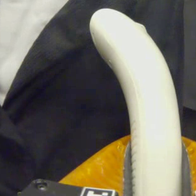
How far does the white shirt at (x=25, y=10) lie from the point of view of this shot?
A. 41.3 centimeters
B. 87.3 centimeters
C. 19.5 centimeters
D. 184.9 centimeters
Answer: C.
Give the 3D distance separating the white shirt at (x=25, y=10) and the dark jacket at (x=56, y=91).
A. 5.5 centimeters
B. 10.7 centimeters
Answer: B.
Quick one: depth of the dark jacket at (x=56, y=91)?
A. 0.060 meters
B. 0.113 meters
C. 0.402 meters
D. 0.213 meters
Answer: D.
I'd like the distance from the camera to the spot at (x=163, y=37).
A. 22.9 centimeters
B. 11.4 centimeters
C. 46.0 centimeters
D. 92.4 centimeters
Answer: A.
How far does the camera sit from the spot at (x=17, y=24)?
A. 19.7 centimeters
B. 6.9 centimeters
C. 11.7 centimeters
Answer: A.
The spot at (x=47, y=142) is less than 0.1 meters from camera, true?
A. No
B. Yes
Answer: A.
